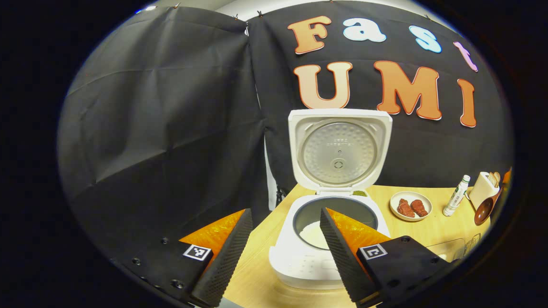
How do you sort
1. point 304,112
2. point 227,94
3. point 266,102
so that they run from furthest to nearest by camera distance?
point 266,102
point 227,94
point 304,112

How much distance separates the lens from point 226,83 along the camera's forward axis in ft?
2.439

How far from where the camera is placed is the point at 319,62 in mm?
691

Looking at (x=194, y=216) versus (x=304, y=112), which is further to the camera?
(x=194, y=216)

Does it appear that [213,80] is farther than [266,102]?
No

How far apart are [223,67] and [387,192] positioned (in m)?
1.137

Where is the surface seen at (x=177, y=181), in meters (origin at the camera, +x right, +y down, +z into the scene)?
(-0.418, 0.137, 0.556)

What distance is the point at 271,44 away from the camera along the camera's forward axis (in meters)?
0.809

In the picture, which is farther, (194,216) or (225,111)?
(225,111)

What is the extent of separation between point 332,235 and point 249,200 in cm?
99.2

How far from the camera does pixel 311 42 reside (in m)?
0.658

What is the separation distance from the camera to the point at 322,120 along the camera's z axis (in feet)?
1.055

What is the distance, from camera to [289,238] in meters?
0.278

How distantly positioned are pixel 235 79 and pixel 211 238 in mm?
934

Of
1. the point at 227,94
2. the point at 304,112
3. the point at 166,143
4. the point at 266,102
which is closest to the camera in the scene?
the point at 304,112

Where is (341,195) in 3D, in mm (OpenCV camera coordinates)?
(194, 137, 396)

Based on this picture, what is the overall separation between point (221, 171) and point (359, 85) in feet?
2.873

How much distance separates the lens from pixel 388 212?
0.424 meters

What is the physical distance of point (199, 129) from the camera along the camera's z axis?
64.3 centimetres

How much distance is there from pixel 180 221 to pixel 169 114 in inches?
21.18

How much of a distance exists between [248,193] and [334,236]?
0.967 m

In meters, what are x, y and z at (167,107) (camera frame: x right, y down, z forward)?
(-0.439, -0.208, 0.484)

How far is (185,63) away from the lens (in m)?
0.504
